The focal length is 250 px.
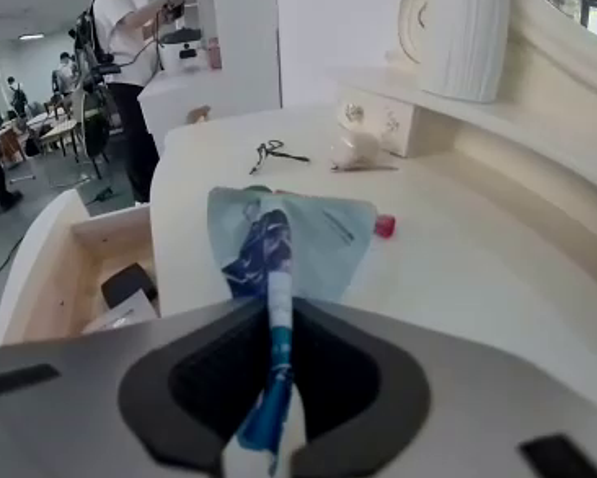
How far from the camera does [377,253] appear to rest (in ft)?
0.614

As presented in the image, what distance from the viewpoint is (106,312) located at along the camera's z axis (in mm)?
273

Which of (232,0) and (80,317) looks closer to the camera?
(80,317)

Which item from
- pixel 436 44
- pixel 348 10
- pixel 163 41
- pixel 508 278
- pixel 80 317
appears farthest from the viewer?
pixel 163 41

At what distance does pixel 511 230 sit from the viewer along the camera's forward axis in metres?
0.195

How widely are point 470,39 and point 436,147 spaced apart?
153mm

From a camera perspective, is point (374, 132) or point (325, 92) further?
point (325, 92)

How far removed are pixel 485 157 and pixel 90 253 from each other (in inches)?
24.29

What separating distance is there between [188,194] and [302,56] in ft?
2.306

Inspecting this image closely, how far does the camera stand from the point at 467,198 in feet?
0.762

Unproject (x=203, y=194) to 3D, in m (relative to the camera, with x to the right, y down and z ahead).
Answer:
(-0.104, -0.045, 0.253)

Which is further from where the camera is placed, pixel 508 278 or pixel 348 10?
pixel 348 10

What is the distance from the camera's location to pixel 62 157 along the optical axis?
6.693 ft

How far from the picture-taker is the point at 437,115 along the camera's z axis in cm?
26.3

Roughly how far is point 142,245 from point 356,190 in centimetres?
34.5

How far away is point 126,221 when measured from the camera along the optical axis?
332 millimetres

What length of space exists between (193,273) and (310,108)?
0.414 meters

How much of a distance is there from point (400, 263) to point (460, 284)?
0.153ft

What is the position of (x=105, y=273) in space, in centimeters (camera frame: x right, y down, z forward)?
(-30.7, 6.9, 34.2)

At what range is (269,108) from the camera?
0.976 m

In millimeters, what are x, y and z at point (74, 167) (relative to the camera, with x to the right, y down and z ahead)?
(-2301, -611, 1895)

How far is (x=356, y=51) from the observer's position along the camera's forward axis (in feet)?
1.427

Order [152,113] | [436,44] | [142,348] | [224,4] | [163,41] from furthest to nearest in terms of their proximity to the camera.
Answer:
[163,41], [152,113], [224,4], [436,44], [142,348]
